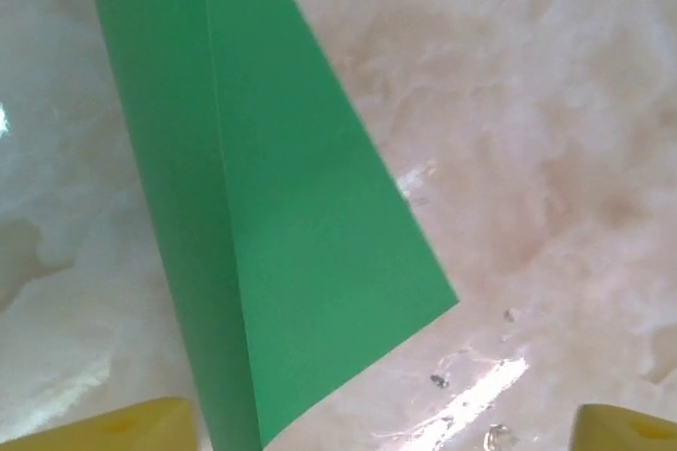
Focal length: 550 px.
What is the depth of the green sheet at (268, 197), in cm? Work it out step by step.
Real span: about 9.8 cm
Endpoints: (155, 228), (383, 166)
Span in pixels = sqrt((383 - 155)^2 + (228 - 166)^2) = 236 px
Distance = focal length * real span / span in pixels = 550 * 9.8 / 236 = 22.8 cm
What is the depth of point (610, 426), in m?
0.080
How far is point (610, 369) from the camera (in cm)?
27.4
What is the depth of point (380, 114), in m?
0.247
